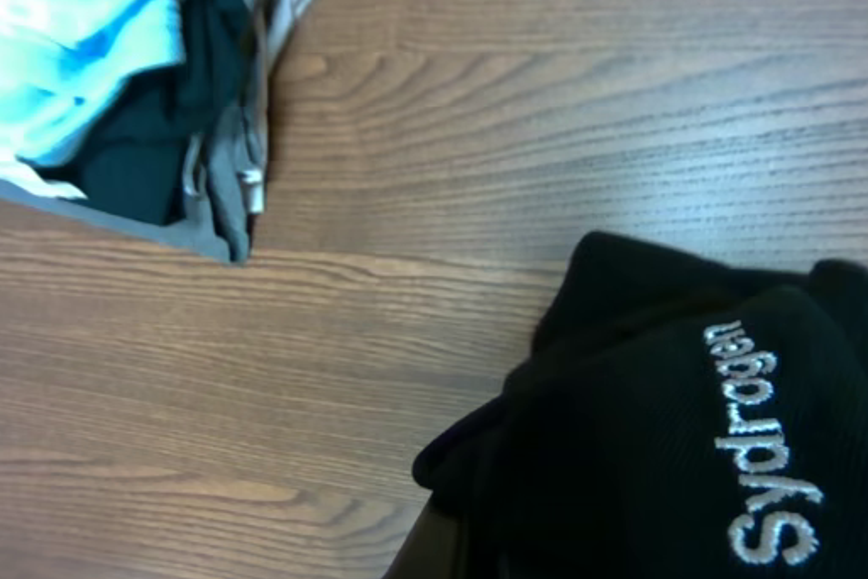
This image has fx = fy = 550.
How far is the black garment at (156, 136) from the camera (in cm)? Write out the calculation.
True size ≈ 12.2 cm
Edges: (95, 208), (247, 31)
Size in the image = √((247 − 95)² + (208 − 31)²) = 233 px
Depth = focal length × true size / size in the image = 550 × 12.2 / 233 = 28.8 cm
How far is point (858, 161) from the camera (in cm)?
29.0
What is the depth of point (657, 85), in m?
0.31
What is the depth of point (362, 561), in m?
0.37
